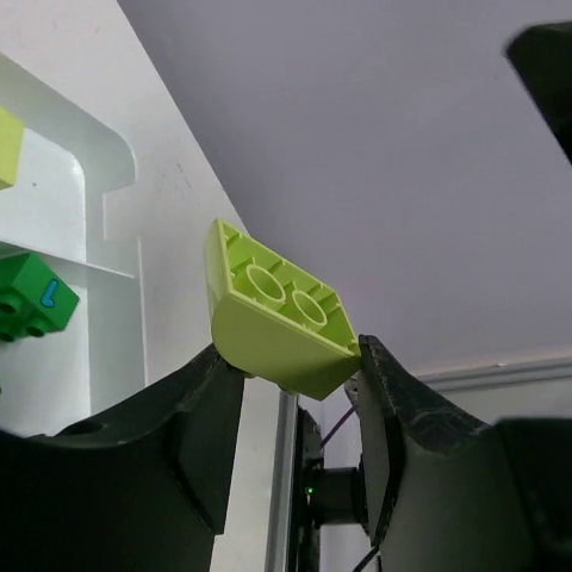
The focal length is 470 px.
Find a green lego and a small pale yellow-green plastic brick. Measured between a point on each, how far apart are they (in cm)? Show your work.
Green lego: at (20, 298), depth: about 18.8 cm
Small pale yellow-green plastic brick: at (280, 327), depth: about 11.5 cm
Difference across the image: about 11.2 cm
Depth difference = 18.8 - 11.5 = 7.3 cm
Total distance = sqrt(difference across the image^2 + depth difference^2) = sqrt(11.2^2 + 7.3^2) = 13.4 cm
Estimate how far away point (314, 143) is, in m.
0.509
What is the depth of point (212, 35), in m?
0.421
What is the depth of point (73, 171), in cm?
27.1
